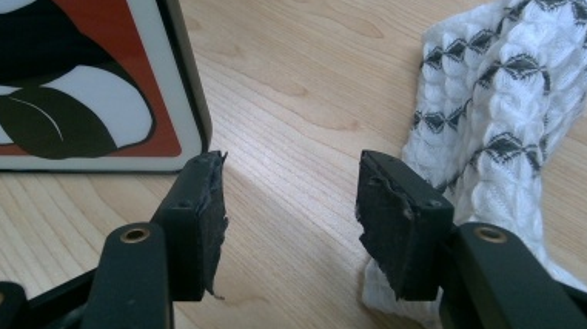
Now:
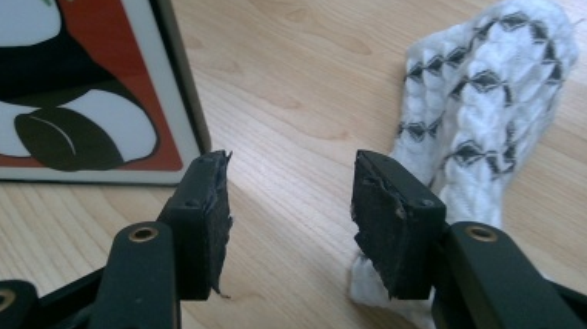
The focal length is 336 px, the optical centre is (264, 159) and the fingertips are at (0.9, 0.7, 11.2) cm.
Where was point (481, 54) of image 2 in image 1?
[515, 36]
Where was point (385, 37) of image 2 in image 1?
[399, 20]
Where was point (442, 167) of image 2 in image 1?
[472, 162]
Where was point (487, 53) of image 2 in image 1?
[522, 34]
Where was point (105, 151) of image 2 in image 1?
[96, 136]
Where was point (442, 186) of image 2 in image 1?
[474, 184]
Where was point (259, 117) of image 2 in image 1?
[262, 105]
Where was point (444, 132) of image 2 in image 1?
[471, 124]
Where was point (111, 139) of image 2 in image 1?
[102, 122]
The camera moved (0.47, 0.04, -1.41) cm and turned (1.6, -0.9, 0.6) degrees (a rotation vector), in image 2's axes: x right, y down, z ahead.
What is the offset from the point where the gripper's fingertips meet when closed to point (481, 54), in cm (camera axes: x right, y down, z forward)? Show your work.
Same point in image 1: (515, 36)
Lens distortion: small
With the camera's turn undone = (515, 36) rotated by (-1.6, 0.9, -0.6) degrees = (520, 43)
Shift in x = 520 − 481 = 39 px
Pixels from centre = 520 − 264 = 256 px
Depth = (focal length × move right − pixels from centre × move ahead) ÷ shift = (336 × 0.47 − 256 × (-1.41)) ÷ 39 = (157.92 − (-360.96)) ÷ 39 = 518.88 ÷ 39 = 13.3 cm
Right of the camera = (x − centre x) × depth ÷ focal length = (481 − 264) × 13.3 ÷ 336 = 8.6 cm
Down from the camera = (y − centre y) × depth ÷ focal length = (54 − 159) × 13.3 ÷ 336 = -4.2 cm
Offset = (right, down, depth) − fingertips = (8.6, -4.2, 13.3) − (0.9, 0.7, 11.2) = (7.7, -4.9, 2.1) cm
Between the fingers? no
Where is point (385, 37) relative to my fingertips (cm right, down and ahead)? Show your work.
Same point in image 1: (399, 20)
Lens distortion: small
With the camera's turn undone = (399, 20) rotated by (-1.6, 0.9, -0.6) degrees = (402, 29)
Shift in x = 402 − 385 = 17 px
Pixels from centre = 402 − 264 = 138 px
Depth = (focal length × move right − pixels from centre × move ahead) ÷ shift = (336 × 0.47 − 138 × (-1.41)) ÷ 17 = (157.92 − (-194.58)) ÷ 17 = 352.5 ÷ 17 = 20.7 cm
Right of the camera = (x − centre x) × depth ÷ focal length = (385 − 264) × 20.7 ÷ 336 = 7.5 cm
Down from the camera = (y − centre y) × depth ÷ focal length = (37 − 159) × 20.7 ÷ 336 = -7.5 cm
Offset = (right, down, depth) − fingertips = (7.5, -7.5, 20.7) − (0.9, 0.7, 11.2) = (6.6, -8.2, 9.5) cm
Between the fingers? no
